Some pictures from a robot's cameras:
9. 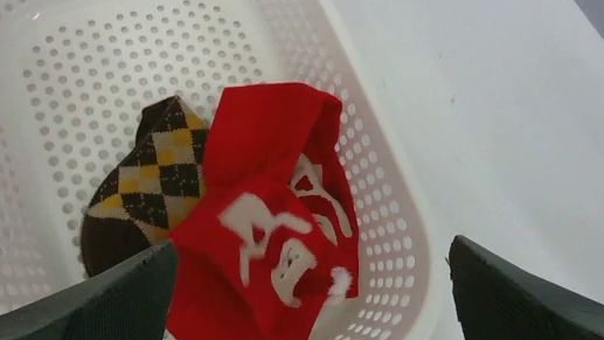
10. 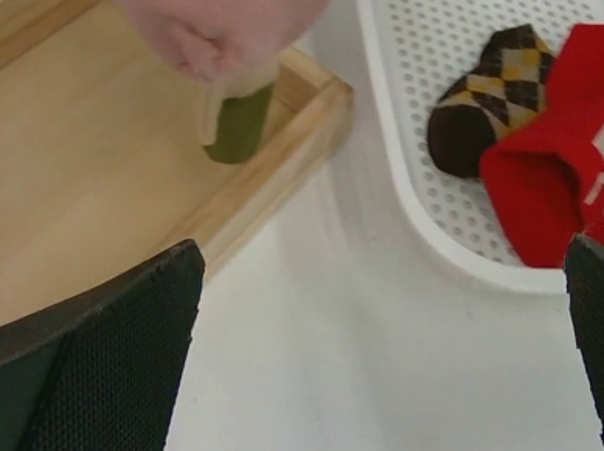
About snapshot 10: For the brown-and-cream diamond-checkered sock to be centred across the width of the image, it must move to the left.
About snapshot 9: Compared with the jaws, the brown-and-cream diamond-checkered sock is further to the left in the image.
